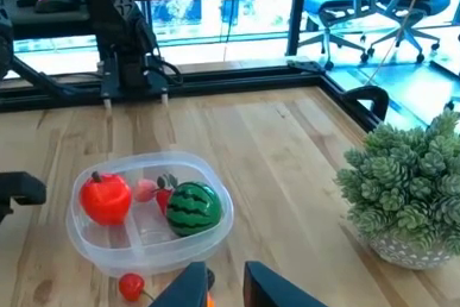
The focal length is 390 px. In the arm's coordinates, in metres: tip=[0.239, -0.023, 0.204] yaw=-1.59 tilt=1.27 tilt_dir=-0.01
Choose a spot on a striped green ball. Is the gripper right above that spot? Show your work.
Striped green ball: pixel (194, 208)
Going straight down, the gripper lands: below the image
Error right in the image: about -0.015 m
Error up in the image: about 0.238 m
Image right, in the arm's axes = (cos(yaw), sin(yaw)) = (cos(-1.59), sin(-1.59)) = (-0.019, -1.000)
Image up, in the arm's axes = (-sin(yaw), cos(yaw)) = (1.000, -0.019)
Move = error right * image right + error up * image up = -0.015 * (-0.019, -1.000) + 0.238 * (1.000, -0.019) = (0.238, 0.010) m
New position = tip + move = (0.239, -0.023) + (0.238, 0.010) = (0.477, -0.013) m
Distance to move = sqrt(0.238^2 + 0.010^2) = 0.238 m
Lined up (within 0.02 m)? 0.238 >= 0.02, so no
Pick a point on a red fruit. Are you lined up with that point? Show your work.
Red fruit: pixel (105, 192)
Going straight down, the gripper lands: below the image
Error right in the image: about -0.112 m
Error up in the image: about 0.270 m
Image right, in the arm's axes = (cos(yaw), sin(yaw)) = (cos(-1.59), sin(-1.59)) = (-0.019, -1.000)
Image up, in the arm's axes = (-sin(yaw), cos(yaw)) = (1.000, -0.019)
Move = error right * image right + error up * image up = -0.112 * (-0.019, -1.000) + 0.270 * (1.000, -0.019) = (0.272, 0.107) m
New position = tip + move = (0.239, -0.023) + (0.272, 0.107) = (0.511, 0.084) m
Distance to move = sqrt(0.272^2 + 0.107^2) = 0.292 m
Lined up (within 0.02 m)? 0.292 >= 0.02, so no
